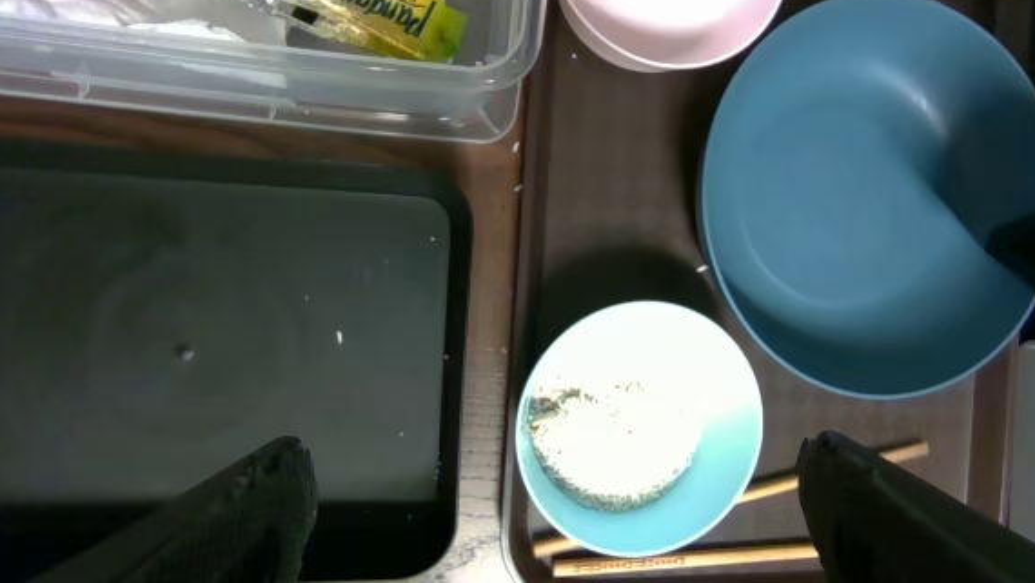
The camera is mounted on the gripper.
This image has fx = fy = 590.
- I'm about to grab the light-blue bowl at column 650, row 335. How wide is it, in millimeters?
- 122 mm.
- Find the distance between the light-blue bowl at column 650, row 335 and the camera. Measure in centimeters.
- 30.7 cm.
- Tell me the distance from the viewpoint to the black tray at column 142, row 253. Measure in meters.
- 0.281 m.
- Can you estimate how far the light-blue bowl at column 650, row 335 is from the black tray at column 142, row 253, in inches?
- 10.0 in.
